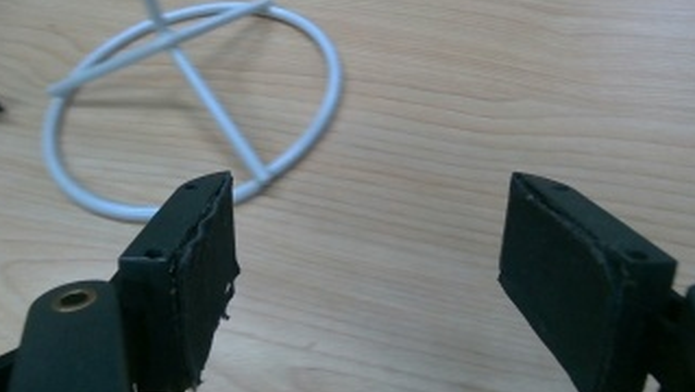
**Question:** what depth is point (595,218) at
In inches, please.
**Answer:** 3.1 in.

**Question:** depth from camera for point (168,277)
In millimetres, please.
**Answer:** 66 mm.

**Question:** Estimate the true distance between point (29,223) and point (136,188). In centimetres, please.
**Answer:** 4.3 cm.

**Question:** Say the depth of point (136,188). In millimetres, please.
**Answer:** 186 mm.

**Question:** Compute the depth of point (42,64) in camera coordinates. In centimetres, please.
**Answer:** 23.9 cm.

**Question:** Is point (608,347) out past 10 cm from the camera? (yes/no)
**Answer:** No.

